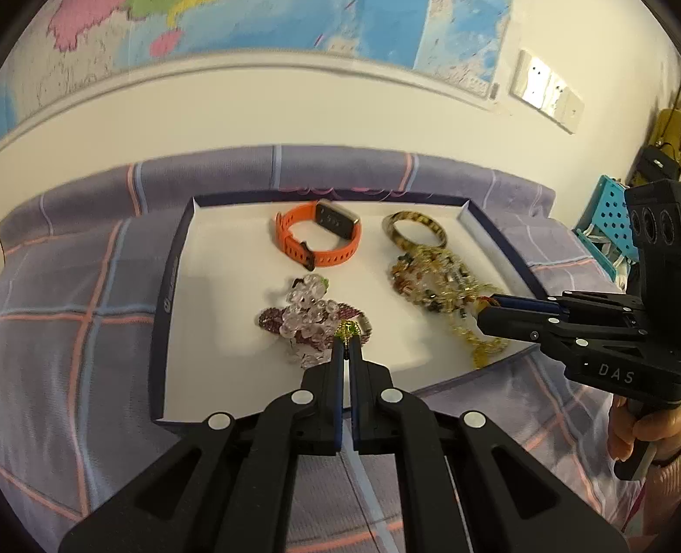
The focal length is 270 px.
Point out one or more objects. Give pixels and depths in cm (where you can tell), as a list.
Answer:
- white tray (185,300): 15.9 cm
- orange watch (317,240): 22.4 cm
- checked purple bed (81,300)

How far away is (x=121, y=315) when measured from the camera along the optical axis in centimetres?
14.3

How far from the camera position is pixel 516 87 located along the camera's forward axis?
26.3 centimetres

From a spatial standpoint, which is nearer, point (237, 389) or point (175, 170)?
point (237, 389)

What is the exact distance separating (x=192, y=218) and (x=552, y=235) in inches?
19.47

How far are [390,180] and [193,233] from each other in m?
0.24

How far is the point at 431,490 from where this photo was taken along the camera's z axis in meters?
0.04

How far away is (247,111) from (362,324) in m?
0.24

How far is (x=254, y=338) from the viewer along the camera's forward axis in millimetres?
155

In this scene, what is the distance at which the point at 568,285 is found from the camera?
9.95 inches

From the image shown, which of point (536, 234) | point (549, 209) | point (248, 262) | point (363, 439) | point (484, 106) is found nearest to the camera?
point (363, 439)

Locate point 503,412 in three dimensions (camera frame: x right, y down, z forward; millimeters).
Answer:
(113, 94, 143)

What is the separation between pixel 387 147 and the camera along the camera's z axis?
31.1 cm

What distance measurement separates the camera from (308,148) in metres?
0.28

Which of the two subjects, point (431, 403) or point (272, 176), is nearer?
point (431, 403)

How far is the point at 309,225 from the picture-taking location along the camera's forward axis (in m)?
0.23

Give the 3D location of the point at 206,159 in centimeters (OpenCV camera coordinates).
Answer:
(-14.4, -12.5, 24.1)

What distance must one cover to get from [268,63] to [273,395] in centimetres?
29.0
